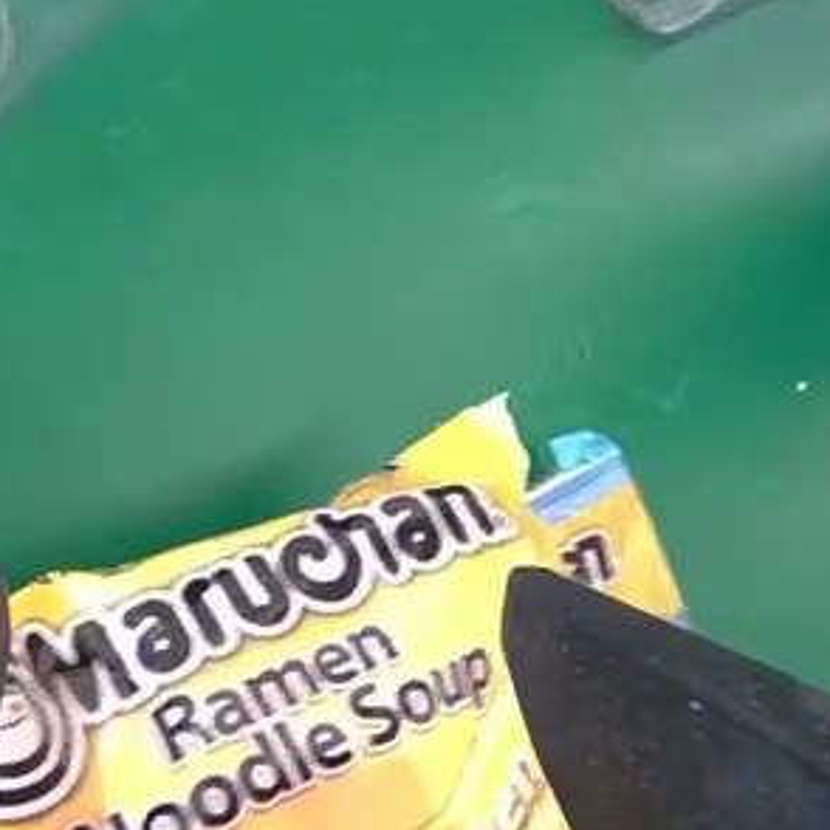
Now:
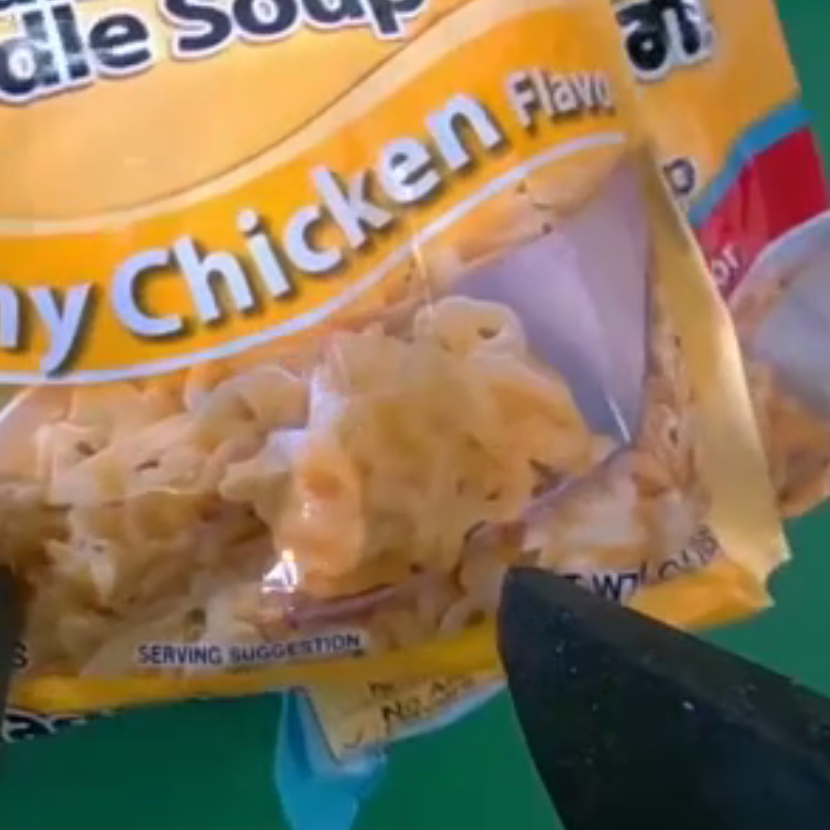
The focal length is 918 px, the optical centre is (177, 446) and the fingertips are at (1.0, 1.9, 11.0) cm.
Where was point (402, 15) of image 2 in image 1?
[482, 691]
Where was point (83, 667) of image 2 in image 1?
out of view
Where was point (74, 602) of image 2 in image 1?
out of view
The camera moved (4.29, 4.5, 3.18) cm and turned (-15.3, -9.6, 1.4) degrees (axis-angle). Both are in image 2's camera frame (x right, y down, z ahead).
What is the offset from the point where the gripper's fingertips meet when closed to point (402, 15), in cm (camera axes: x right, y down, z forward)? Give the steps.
Same point in image 1: (482, 691)
Lens distortion: small
With the camera's turn undone = (482, 691) rotated by (15.3, 9.6, -1.4) degrees = (654, 438)
Shift in y = 438 - 15 = 423 px
Pixels from centre = 438 - 446 = -8 px
Depth = (focal length * move down - pixels from centre * move ahead) / shift = (918 * 4.5 - (-8) * 3.18) / 423 = (4131 - (-25.44)) / 423 = 4156.44 / 423 = 9.8 cm
Right of the camera = (x - centre x) * depth / focal length = (402 - 177) * 9.8 / 918 = 2.4 cm
Down from the camera = (y - centre y) * depth / focal length = (15 - 446) * 9.8 / 918 = -4.6 cm
Offset = (right, down, depth) - fingertips = (2.4, -4.6, 9.8) - (1.0, 1.9, 11.0) = (1.4, -6.5, -1.2) cm
Between the fingers? no
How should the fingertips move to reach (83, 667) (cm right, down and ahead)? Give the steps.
Same point in image 1: out of view, so can't triangulate
Depth ~ 10.7 cm
Right of the camera = (x - centre x) * depth / focal length = (83 - 177) * 10.7 / 918 = -1.1 cm
Down from the camera = (y - centre y) * depth / focal length = (667 - 446) * 10.7 / 918 = 2.6 cm
Offset = (right, down, depth) - fingertips = (-1.1, 2.6, 10.7) - (1.0, 1.9, 11.0) = (-2.1, 0.7, -0.3) cm
Between the fingers? maybe
